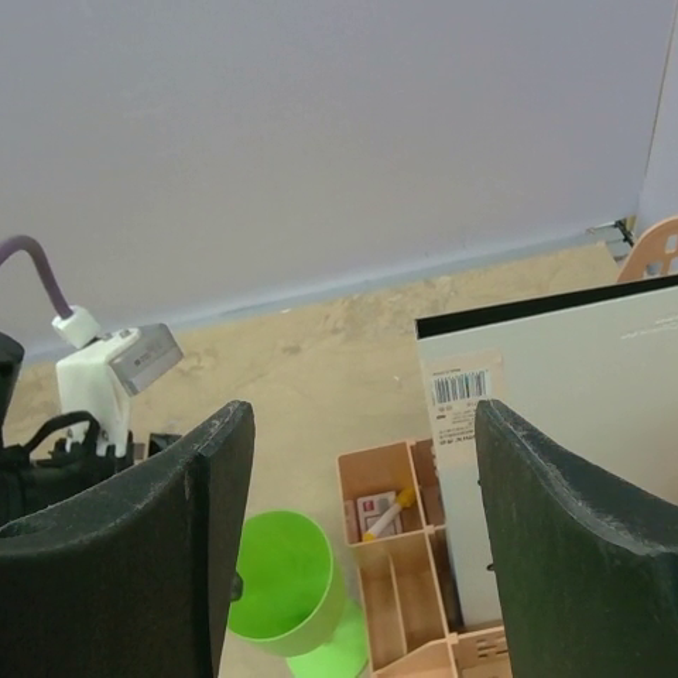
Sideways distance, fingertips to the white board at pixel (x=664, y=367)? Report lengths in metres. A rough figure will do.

0.16 metres to the right

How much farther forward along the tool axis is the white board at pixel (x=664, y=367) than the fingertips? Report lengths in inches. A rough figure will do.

5 inches

